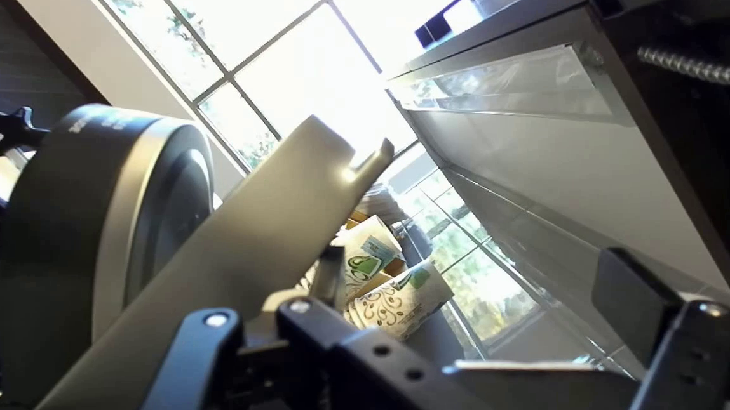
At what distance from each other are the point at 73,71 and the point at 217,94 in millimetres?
1016

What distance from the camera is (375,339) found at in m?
0.096

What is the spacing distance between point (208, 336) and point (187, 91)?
422.9 cm

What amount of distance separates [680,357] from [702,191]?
0.881ft

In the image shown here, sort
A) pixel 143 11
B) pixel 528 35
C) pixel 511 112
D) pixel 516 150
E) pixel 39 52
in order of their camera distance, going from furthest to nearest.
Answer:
pixel 143 11 → pixel 39 52 → pixel 516 150 → pixel 511 112 → pixel 528 35

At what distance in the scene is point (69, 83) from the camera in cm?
342.6

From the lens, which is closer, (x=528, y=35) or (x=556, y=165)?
(x=528, y=35)

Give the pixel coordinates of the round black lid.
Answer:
(51, 227)

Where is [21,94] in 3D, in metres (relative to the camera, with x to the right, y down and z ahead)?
(-1.924, -0.620, 2.691)

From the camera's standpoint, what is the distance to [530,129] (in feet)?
1.914

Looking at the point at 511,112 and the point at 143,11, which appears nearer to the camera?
the point at 511,112

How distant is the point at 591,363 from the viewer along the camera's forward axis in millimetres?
480

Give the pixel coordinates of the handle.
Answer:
(255,239)

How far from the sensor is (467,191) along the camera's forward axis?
1.195m

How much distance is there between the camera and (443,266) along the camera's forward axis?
0.923 meters

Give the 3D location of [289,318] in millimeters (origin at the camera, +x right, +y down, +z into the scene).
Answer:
(-18, 27, 111)

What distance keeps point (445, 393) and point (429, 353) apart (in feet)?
2.157

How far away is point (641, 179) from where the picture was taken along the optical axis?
0.416 metres

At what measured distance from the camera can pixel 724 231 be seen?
308mm
